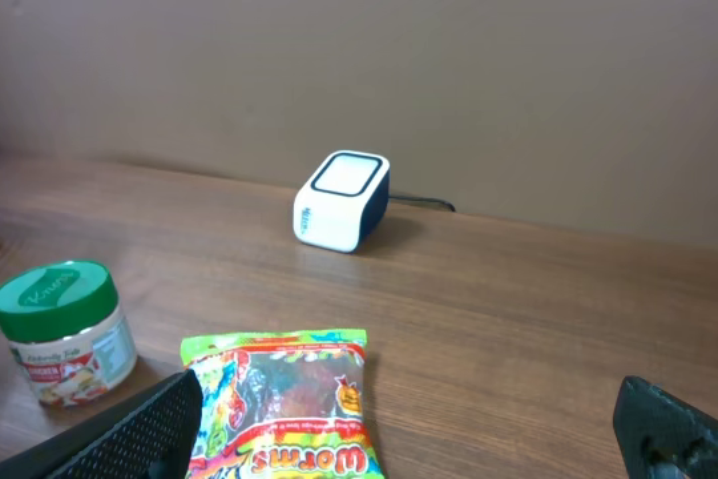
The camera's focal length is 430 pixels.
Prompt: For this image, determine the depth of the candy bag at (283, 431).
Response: Roughly 252 millimetres.

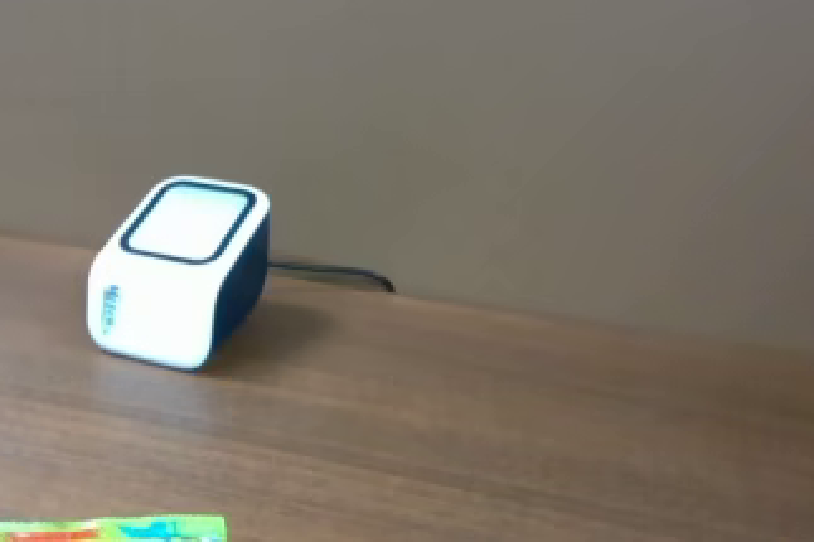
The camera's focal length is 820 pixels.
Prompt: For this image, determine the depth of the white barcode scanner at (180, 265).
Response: Roughly 503 millimetres.

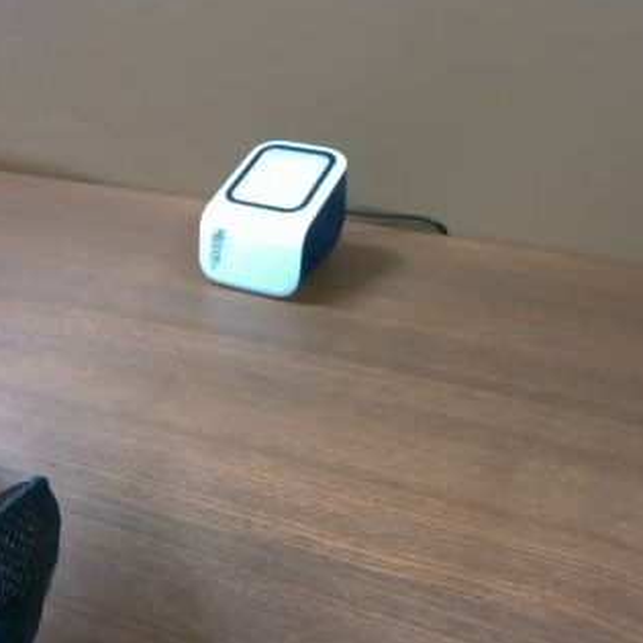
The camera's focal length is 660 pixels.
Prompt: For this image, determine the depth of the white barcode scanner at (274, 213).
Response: Roughly 503 millimetres.

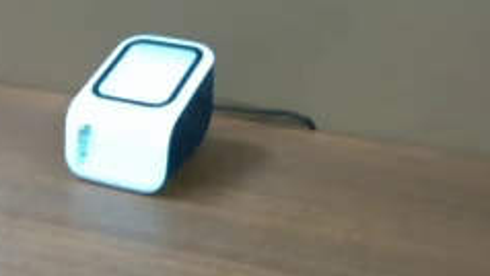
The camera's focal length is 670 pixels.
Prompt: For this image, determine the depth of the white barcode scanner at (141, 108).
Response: Roughly 504 millimetres.

